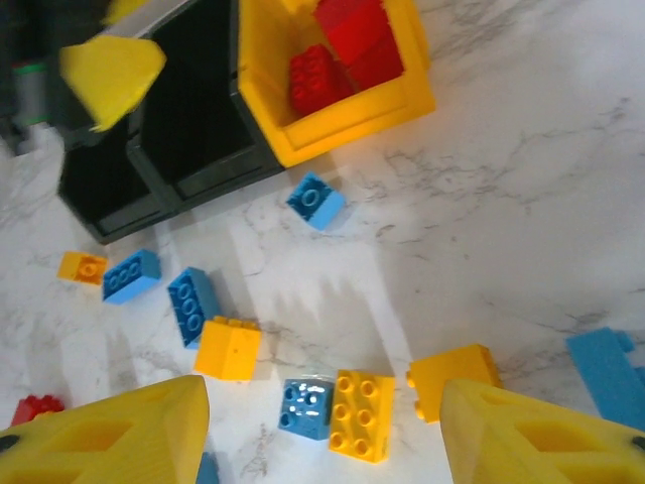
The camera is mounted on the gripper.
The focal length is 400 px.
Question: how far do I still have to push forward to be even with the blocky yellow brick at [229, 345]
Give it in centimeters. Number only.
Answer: 15.8

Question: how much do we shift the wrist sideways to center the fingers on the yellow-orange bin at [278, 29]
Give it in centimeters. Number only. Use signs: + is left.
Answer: 4.1

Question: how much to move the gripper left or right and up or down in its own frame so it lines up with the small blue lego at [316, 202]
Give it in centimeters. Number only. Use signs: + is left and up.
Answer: [0.7, -2.1]

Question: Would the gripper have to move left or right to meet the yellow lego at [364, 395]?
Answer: right

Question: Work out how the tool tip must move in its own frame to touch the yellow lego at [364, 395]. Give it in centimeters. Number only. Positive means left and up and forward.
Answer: [-2.3, -10.4, 10.4]

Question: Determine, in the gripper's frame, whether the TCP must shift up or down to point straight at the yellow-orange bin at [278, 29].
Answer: up

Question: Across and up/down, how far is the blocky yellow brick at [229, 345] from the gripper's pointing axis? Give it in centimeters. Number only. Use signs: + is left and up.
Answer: [6.9, -11.2]

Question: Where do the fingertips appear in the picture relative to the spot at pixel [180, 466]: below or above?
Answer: above

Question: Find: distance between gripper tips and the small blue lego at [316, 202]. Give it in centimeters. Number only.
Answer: 21.1

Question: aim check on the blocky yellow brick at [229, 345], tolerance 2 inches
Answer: no

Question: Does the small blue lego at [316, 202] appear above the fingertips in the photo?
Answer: yes

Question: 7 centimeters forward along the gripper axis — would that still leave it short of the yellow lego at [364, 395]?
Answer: yes

